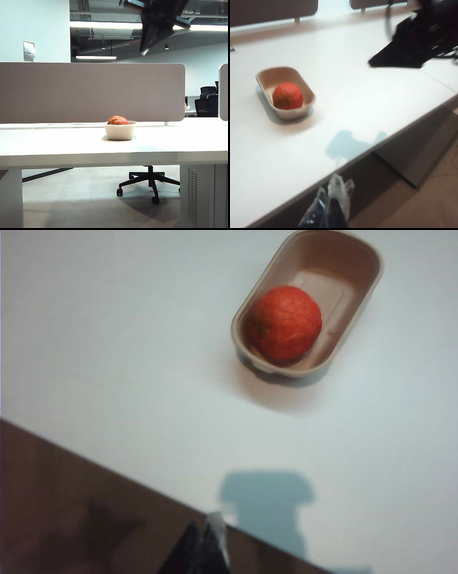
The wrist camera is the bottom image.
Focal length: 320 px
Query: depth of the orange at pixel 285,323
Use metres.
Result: 0.309 m.
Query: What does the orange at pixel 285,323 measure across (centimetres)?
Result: 7.3 cm.
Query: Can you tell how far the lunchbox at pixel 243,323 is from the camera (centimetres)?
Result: 34.5 cm.
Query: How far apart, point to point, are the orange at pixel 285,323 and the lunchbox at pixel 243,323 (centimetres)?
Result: 5.3 cm.
